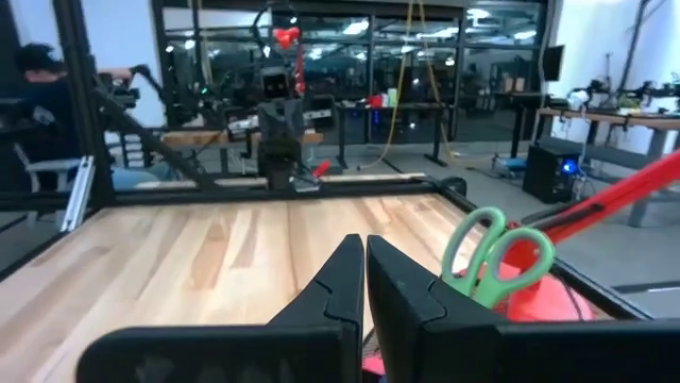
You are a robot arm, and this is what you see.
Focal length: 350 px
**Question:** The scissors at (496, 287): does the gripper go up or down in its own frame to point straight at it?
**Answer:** Down

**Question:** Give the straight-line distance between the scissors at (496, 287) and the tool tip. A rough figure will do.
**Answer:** Approximately 18 cm

